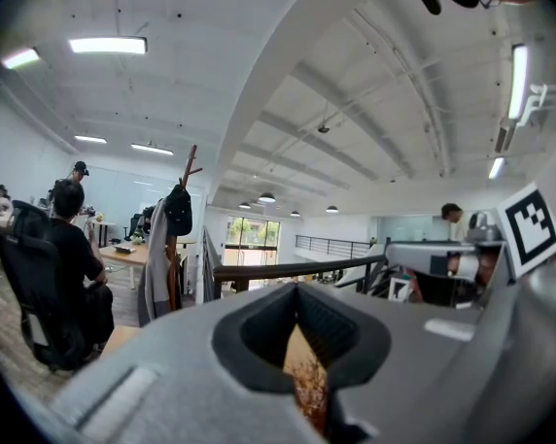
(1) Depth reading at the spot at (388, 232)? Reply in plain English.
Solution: About 17.2 ft.
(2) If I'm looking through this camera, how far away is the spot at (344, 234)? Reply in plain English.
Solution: I'd say 19.1 ft.
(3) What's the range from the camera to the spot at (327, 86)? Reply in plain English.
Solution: That's 5.8 ft.
